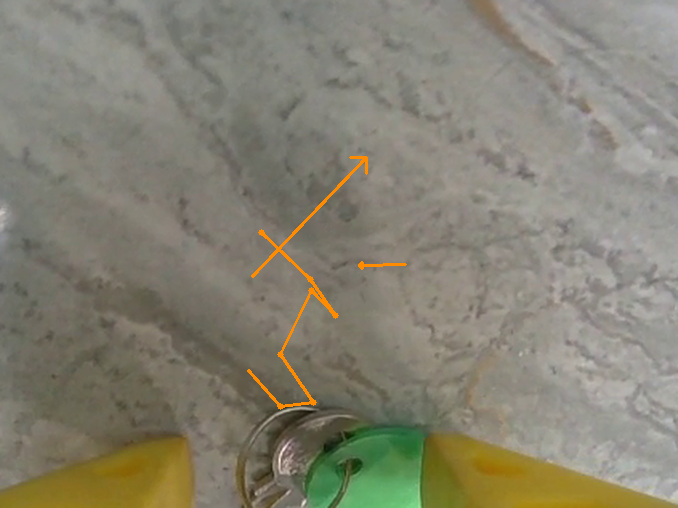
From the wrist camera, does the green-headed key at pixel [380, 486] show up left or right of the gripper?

right

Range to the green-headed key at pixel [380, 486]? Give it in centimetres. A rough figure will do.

10

